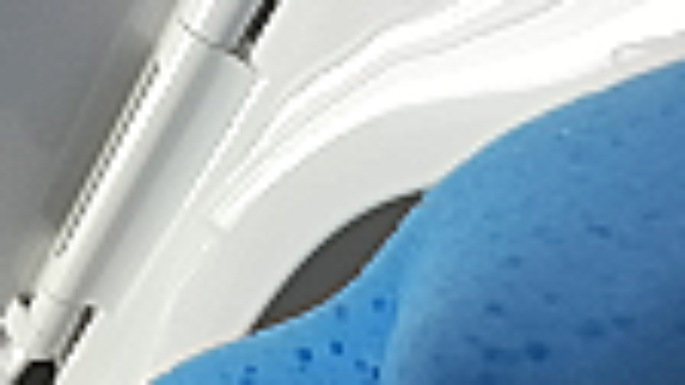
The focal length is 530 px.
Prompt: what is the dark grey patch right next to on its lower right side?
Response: the blue spongy object

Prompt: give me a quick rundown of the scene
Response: A close, blurry view of a blue, sponge-like object with small dark pits, lying against a glossy white curved surface. A dark grey patch shows between the two, and a white bar-shaped part runs diagonally along the left side. The upper left corner is plain grey.

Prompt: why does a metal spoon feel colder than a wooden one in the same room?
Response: Metal conducts heat away from your hand faster than wood does.

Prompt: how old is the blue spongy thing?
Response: The photo doesn't show its age, so I can't tell.

Prompt: distance the point at column 137, row 137 and the surface at column 113, row 155
In centimeters, please. Leave out the unit.
Response: 1.4

